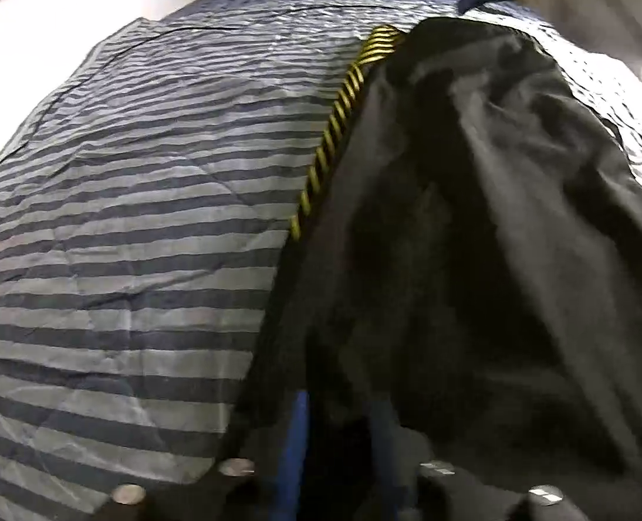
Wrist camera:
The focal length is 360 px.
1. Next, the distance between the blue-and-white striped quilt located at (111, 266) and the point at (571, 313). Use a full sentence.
The distance separating the blue-and-white striped quilt located at (111, 266) and the point at (571, 313) is roughly 0.248 m.
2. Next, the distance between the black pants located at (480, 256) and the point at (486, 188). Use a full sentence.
The distance separating the black pants located at (480, 256) and the point at (486, 188) is roughly 0.043 m.
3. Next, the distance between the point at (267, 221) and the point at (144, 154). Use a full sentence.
The distance separating the point at (267, 221) and the point at (144, 154) is roughly 0.150 m.
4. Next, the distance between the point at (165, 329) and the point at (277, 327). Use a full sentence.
The distance separating the point at (165, 329) and the point at (277, 327) is roughly 0.064 m.
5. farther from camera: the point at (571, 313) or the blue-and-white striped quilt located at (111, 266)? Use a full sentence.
Given the point at (571, 313) and the blue-and-white striped quilt located at (111, 266), the farther one from the lens is the blue-and-white striped quilt located at (111, 266).
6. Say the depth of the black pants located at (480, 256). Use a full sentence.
The black pants located at (480, 256) sits 0.153 m from the camera.
